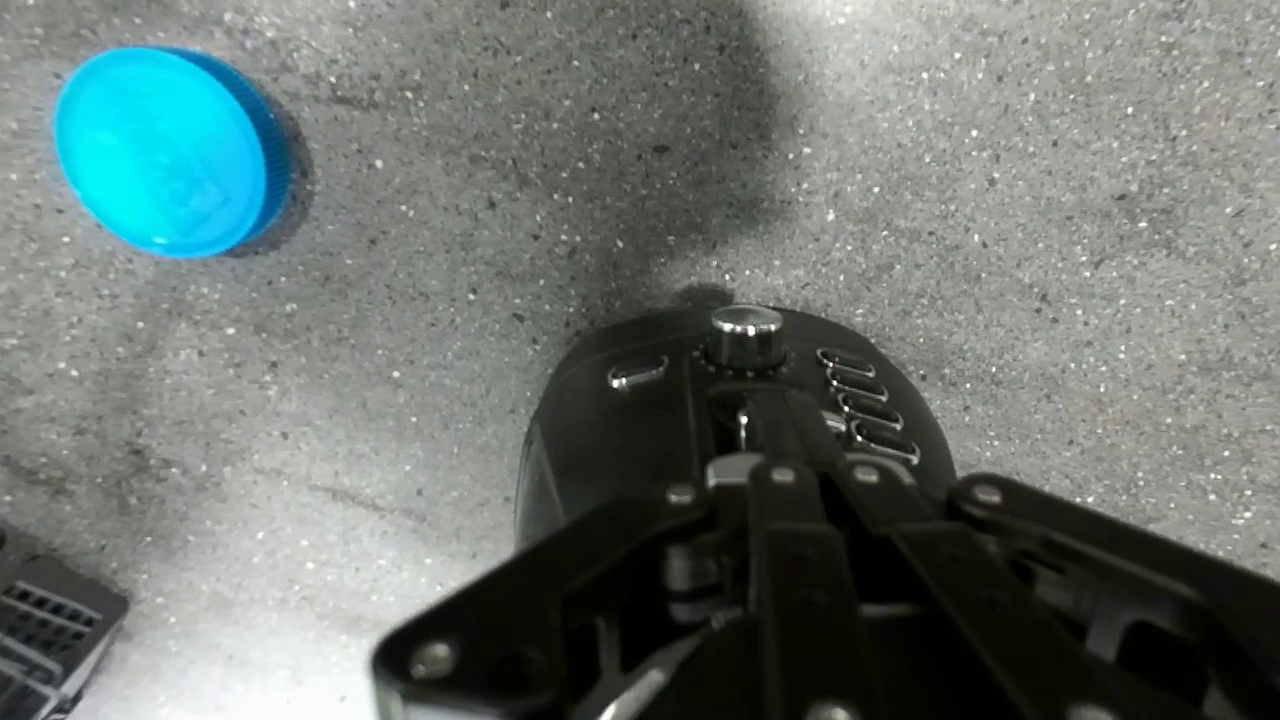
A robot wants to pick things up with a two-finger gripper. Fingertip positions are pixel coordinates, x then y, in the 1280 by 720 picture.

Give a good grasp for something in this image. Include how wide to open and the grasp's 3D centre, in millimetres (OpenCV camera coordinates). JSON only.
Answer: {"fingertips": [[125, 16], [239, 271]], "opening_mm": 90, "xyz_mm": [-165, -76, 263]}

